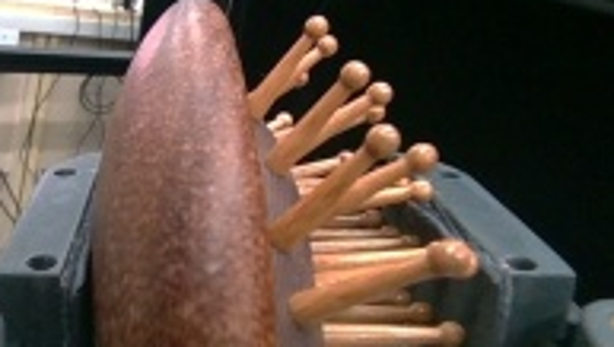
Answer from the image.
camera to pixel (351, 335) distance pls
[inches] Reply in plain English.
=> The camera sees pixel (351, 335) at a depth of 4 in.
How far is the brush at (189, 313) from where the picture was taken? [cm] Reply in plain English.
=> The camera is separated from the brush at (189, 313) by 7 cm.
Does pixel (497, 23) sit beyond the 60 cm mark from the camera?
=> yes
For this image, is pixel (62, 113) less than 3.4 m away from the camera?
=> yes
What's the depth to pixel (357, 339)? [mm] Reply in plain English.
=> From the lens, pixel (357, 339) is about 91 mm away.
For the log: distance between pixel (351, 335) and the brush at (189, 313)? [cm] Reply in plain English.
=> The straight-line distance between pixel (351, 335) and the brush at (189, 313) is 3 cm.
